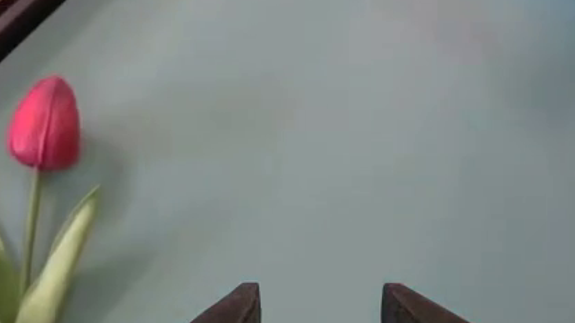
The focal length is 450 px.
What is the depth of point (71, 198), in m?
0.233
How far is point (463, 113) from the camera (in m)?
0.307
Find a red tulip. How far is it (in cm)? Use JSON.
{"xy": [43, 122], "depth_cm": 21.1}
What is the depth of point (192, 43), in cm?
27.5
